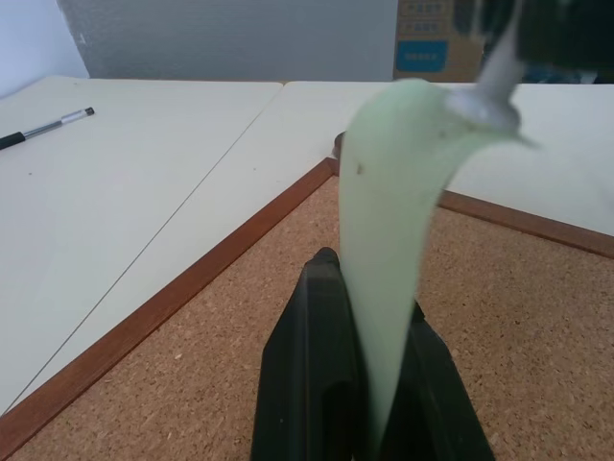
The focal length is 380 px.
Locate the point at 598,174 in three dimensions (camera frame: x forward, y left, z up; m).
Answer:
(0.266, -0.208, 0.043)

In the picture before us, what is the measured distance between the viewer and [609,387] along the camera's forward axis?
0.479 ft

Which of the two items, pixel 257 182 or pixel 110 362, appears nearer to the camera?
pixel 110 362

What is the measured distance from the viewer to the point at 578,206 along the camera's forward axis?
0.238 meters

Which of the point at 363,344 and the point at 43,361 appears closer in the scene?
the point at 363,344

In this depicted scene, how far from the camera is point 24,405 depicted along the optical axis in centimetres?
15.5

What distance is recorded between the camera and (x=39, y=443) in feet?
0.476

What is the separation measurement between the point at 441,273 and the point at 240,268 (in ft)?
0.359

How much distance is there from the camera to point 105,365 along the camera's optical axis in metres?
0.168

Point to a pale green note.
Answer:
[393, 241]

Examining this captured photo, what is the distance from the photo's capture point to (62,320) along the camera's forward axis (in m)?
0.202

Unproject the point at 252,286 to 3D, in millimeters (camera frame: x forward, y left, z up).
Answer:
(201, 29, -28)

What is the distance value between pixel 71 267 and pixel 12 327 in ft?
0.151

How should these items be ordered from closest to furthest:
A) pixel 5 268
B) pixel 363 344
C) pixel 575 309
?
pixel 363 344 < pixel 575 309 < pixel 5 268

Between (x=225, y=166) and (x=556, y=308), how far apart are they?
255 mm

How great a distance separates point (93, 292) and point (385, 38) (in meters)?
0.578

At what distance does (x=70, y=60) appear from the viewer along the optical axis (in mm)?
632

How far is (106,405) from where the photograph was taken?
0.155 m

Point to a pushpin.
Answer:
(491, 91)
